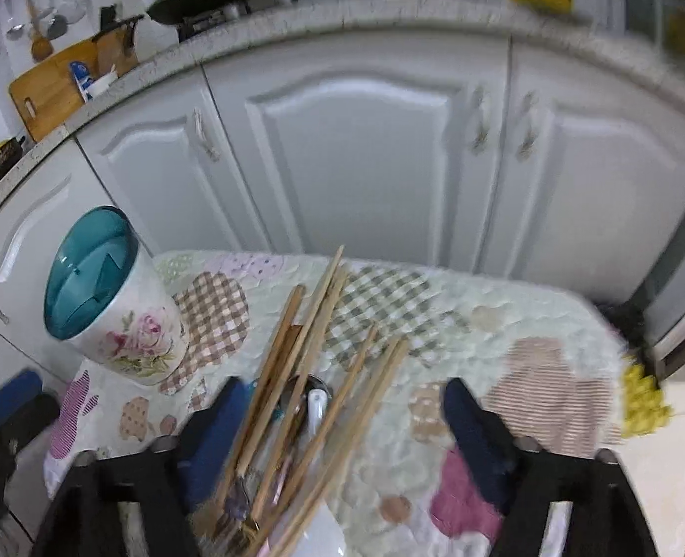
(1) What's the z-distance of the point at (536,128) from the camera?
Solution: 12.9 inches.
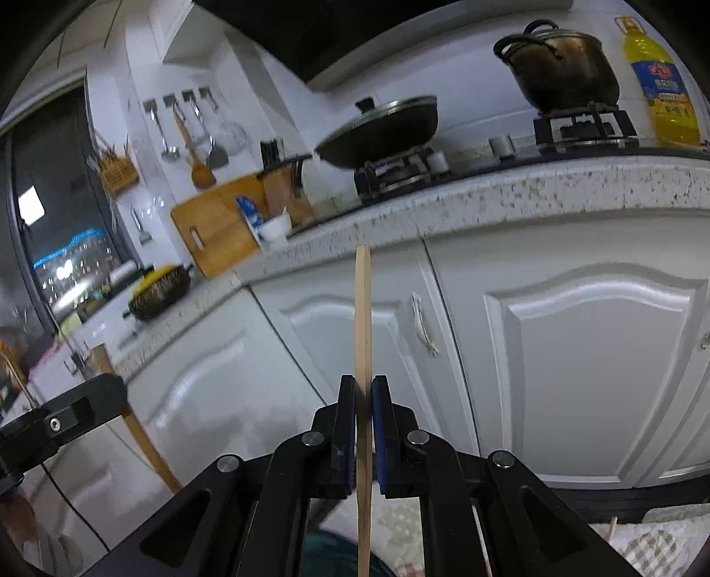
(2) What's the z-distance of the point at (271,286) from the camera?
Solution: 21.5 inches.
